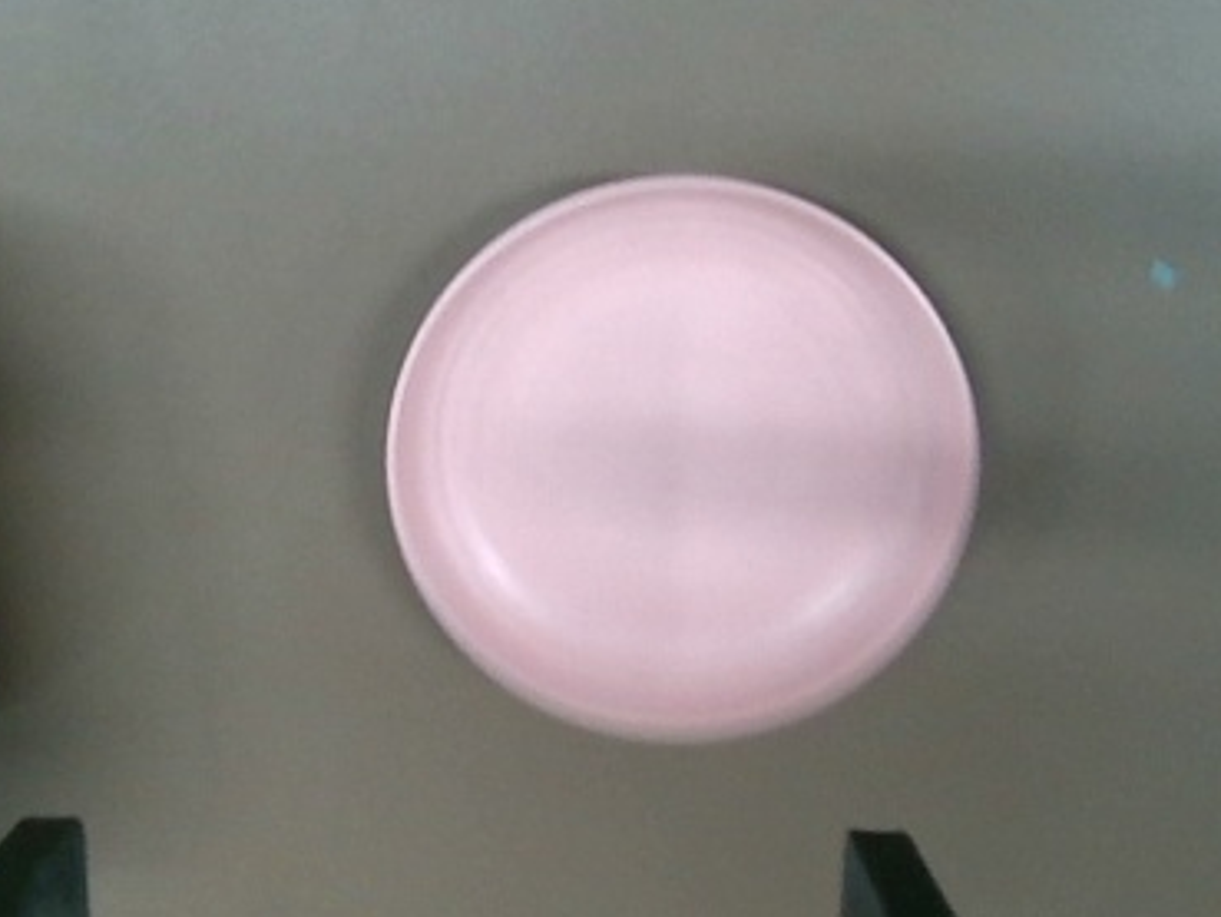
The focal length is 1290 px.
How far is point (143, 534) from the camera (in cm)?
48.0
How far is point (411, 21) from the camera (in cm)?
42.3
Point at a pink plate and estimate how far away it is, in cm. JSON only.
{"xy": [686, 418], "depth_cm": 45.3}
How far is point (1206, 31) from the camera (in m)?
0.409
